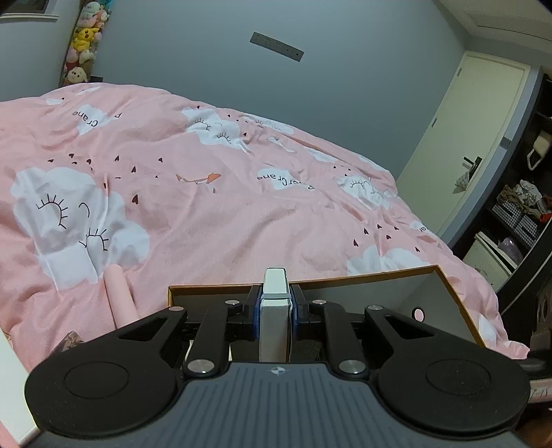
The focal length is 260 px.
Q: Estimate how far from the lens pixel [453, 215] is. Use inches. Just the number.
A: 72.3
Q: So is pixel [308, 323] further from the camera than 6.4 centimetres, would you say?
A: yes
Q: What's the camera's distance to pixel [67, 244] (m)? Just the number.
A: 0.251
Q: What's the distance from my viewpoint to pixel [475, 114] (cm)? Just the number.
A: 167.2
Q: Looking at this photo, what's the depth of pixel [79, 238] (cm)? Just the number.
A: 26.8
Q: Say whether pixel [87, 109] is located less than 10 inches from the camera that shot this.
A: no
